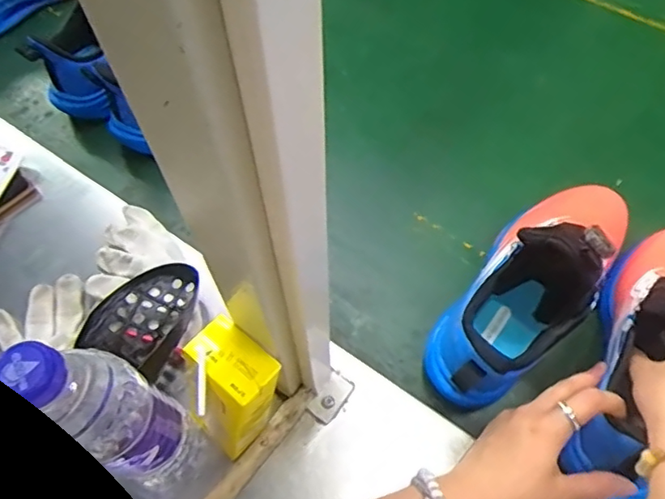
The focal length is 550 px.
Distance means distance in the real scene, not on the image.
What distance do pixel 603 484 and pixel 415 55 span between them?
21.38 inches

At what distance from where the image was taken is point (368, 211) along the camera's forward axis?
30.28 inches

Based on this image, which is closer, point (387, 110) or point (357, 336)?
point (357, 336)

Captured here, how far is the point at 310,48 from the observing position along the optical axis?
6.05 inches

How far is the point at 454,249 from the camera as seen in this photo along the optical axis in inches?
22.81

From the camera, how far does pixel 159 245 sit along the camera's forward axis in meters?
0.52

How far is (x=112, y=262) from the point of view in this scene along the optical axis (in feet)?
1.74

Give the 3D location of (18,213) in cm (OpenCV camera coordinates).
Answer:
(-34.0, -3.9, 58.8)

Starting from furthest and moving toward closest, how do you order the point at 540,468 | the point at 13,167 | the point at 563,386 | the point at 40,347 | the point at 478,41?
the point at 478,41, the point at 13,167, the point at 563,386, the point at 540,468, the point at 40,347

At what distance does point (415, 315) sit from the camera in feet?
1.80

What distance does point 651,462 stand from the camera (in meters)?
0.33

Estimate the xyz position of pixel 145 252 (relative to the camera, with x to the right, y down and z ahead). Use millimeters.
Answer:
(-177, 3, 517)

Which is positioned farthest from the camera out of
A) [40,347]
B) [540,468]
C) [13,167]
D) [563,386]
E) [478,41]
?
[478,41]

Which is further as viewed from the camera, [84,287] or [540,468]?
[84,287]

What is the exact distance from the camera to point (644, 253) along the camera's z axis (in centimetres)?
52.0

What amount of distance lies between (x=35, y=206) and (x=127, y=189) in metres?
0.10

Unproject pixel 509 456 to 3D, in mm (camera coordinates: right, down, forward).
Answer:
(125, 145, 388)

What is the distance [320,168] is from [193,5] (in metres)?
0.09

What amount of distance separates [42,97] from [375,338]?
1.675 feet

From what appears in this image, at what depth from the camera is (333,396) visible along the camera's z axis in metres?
0.47

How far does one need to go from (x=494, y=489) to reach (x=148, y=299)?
13.03 inches

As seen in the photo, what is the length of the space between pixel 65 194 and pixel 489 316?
1.503 ft

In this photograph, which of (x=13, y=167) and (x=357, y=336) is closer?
(x=357, y=336)
